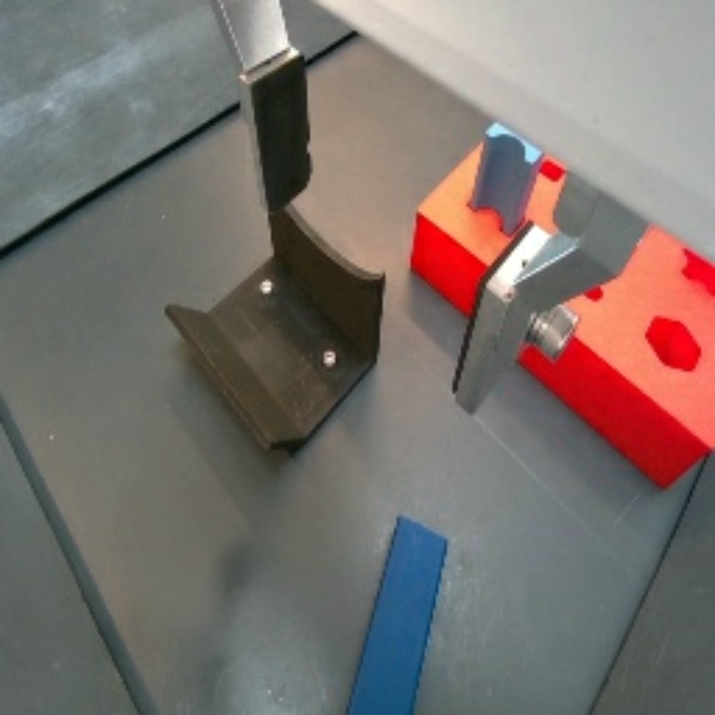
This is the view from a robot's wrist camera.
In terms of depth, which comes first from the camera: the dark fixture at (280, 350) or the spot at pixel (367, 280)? The spot at pixel (367, 280).
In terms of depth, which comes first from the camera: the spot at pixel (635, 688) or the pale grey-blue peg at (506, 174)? The spot at pixel (635, 688).
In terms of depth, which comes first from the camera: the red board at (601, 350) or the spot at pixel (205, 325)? The red board at (601, 350).
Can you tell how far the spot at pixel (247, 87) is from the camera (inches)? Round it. 6 inches.
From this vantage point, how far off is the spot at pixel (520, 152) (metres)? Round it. 0.31 metres.
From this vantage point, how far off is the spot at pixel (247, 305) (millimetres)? 357 millimetres.
